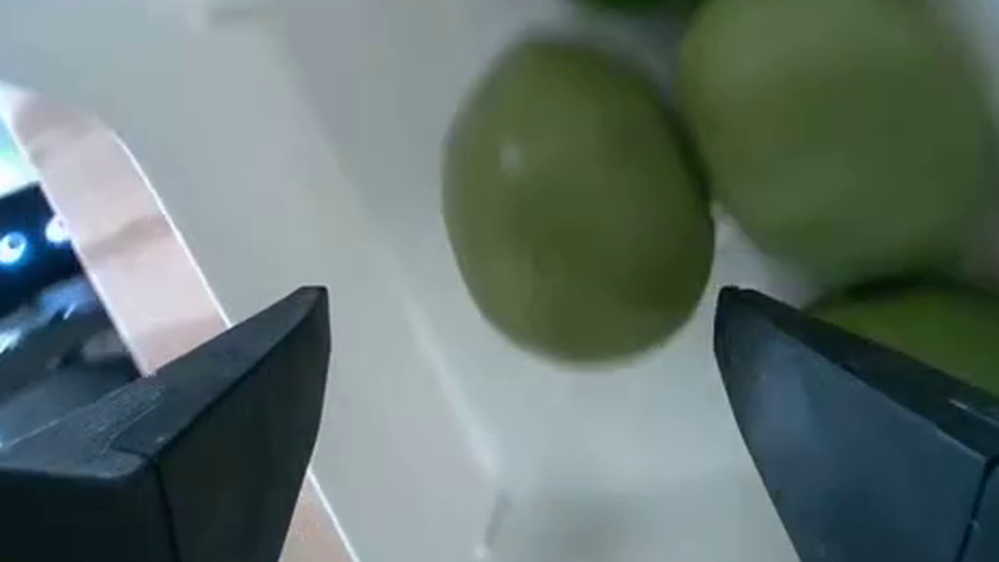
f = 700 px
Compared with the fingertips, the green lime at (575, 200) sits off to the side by 0.9cm to the right.
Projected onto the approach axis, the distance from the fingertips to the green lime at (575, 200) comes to 1.3cm.
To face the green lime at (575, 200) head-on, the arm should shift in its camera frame up.
